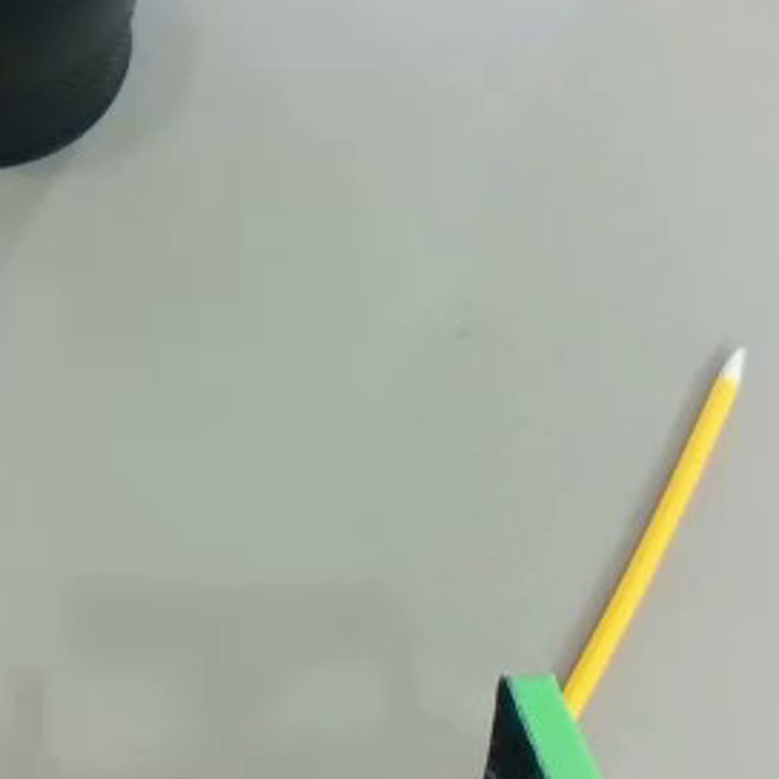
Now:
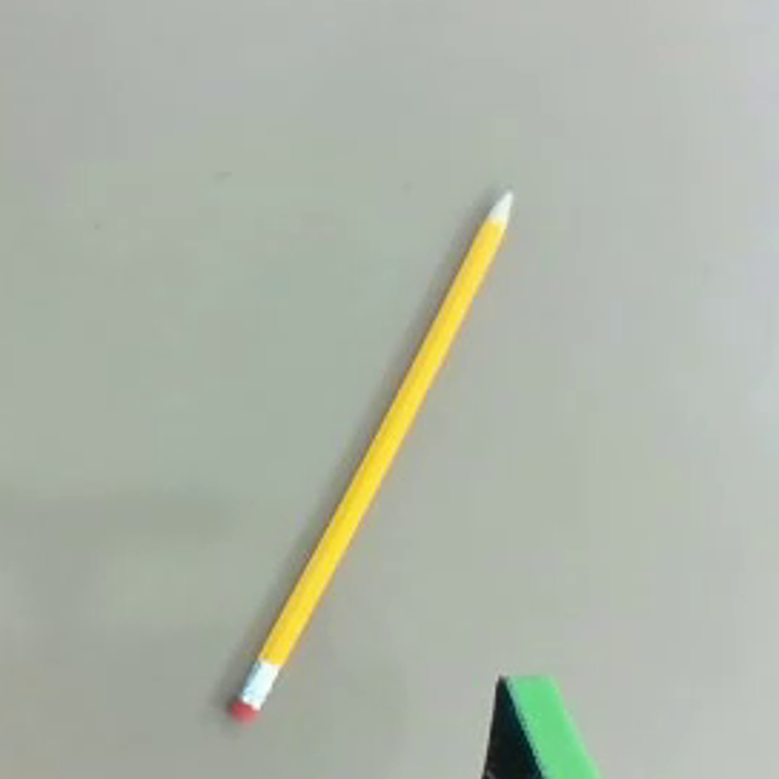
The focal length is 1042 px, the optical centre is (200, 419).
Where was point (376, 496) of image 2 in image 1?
[607, 663]
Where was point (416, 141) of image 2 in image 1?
[649, 296]
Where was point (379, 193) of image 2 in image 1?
[614, 350]
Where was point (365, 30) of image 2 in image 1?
[596, 180]
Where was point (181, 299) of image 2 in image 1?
[420, 463]
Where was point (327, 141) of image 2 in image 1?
[563, 298]
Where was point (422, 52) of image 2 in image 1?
[652, 202]
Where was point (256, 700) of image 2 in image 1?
out of view
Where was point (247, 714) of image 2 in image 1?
out of view
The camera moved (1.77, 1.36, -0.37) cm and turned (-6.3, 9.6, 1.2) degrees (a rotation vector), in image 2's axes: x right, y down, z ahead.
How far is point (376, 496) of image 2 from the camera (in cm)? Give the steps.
In image 1: (607, 663)
Lens distortion: too large to triangulate
Depth by eye ≈ 30.4 cm
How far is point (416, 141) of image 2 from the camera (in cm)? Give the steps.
In image 1: (649, 296)
Lens distortion: too large to triangulate
Depth by eye ≈ 31.4 cm
